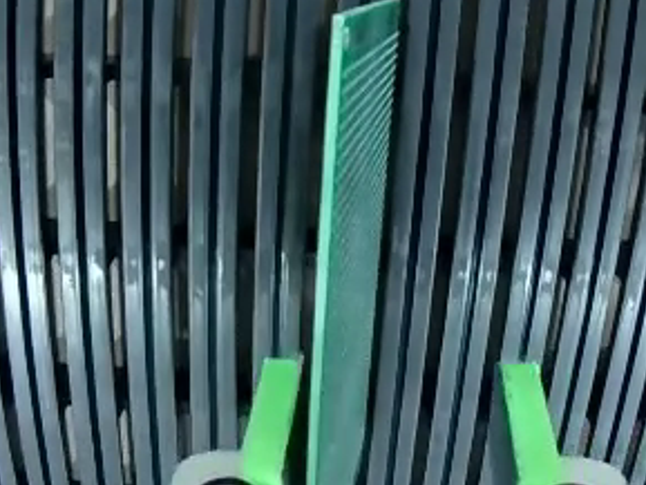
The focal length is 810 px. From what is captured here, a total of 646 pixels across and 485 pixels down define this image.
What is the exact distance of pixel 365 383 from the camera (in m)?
0.20

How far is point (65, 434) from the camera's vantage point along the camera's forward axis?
0.21 metres

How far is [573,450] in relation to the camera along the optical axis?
21.4 cm

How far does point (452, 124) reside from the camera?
0.18m

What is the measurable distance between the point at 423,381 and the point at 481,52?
0.285 ft

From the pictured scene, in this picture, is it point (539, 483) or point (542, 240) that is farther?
point (542, 240)

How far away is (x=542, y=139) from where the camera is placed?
0.18m

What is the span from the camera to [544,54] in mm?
175

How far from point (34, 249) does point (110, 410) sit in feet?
0.15

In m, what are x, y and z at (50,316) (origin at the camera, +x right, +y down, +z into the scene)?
(-0.069, 0.019, 0.195)

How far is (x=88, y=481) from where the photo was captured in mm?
210

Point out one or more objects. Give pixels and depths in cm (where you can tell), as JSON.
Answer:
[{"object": "thin green circuit board", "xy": [354, 213]}, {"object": "long black slotted rack", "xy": [10, 193], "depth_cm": 18.1}]

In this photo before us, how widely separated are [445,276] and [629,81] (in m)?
0.07

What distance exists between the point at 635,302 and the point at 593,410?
0.04 metres

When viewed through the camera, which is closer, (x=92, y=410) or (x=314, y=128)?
(x=314, y=128)

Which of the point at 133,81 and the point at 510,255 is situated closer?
the point at 133,81

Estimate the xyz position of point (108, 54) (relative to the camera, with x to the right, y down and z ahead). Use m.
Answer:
(-0.050, -0.043, 0.177)

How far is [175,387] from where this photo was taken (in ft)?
0.67
